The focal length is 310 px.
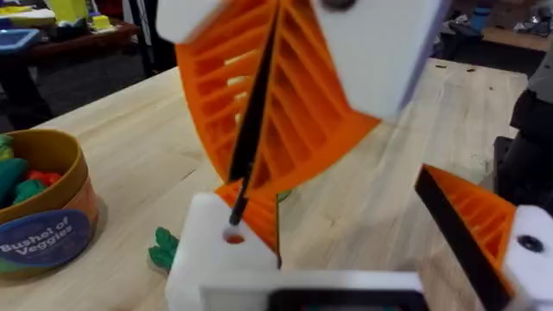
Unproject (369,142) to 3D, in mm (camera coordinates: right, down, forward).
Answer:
(159, -26, 525)

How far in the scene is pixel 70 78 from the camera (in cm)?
300.6

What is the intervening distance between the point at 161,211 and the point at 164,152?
0.425ft

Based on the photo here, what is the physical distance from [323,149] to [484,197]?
8.4 centimetres

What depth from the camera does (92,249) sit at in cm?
34.4

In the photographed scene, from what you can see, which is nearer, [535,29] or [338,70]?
[338,70]

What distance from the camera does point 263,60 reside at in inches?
4.69

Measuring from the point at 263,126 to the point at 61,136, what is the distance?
0.323 meters

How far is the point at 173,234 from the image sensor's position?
1.187ft

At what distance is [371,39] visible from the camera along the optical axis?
3.61 inches

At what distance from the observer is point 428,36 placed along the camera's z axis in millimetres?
85

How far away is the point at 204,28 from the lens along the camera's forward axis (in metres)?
0.125

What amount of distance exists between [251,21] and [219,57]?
0.022 meters

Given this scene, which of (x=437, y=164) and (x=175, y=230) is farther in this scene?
(x=437, y=164)

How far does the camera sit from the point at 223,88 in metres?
0.140

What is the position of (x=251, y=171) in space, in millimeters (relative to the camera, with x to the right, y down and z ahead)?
(-10, 6, 141)

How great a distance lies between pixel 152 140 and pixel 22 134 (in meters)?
0.187

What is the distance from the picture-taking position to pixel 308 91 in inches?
4.48

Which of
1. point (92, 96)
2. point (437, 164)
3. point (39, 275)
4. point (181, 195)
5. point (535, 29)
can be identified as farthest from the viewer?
point (92, 96)

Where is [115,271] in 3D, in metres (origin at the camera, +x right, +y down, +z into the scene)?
(-0.163, 0.116, 0.322)

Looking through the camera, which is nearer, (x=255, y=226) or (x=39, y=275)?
(x=255, y=226)

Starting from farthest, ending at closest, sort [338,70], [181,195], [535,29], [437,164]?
1. [535,29]
2. [437,164]
3. [181,195]
4. [338,70]

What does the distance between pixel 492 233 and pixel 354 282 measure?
0.300 feet
